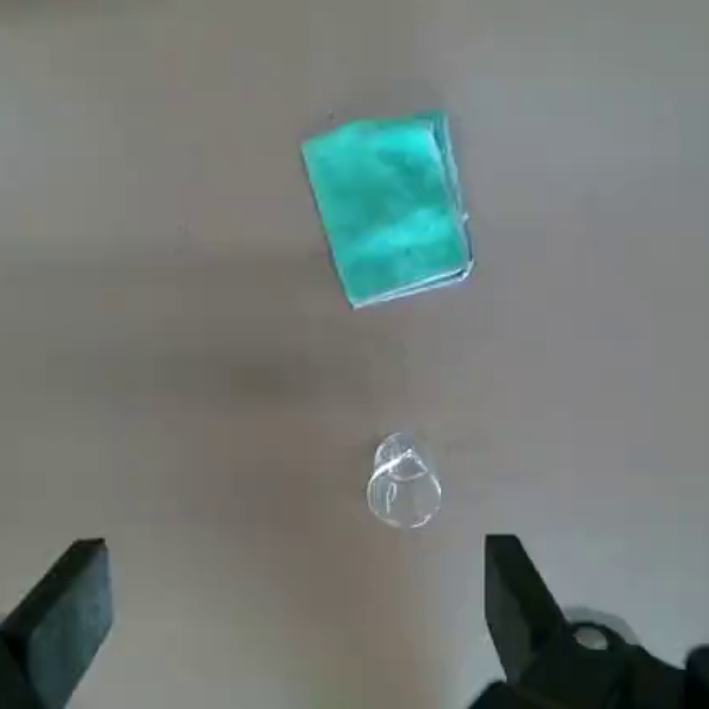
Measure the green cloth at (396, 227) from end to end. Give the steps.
True size ≈ 14.4 cm
Opposite edges: (370, 120), (413, 291)
Size in pixels = √((413 - 370)² + (291 - 120)²) = 176 px
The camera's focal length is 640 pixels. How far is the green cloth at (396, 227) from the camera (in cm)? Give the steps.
Depth = focal length × true size / size in pixels = 640 × 14.4 / 176 = 52.4 cm
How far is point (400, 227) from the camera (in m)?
0.529
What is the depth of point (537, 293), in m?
0.542
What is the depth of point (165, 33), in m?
0.528
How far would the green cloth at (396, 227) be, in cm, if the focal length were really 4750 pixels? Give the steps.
Depth = focal length × true size / size in pixels = 4750 × 14.4 / 176 = 388.6 cm
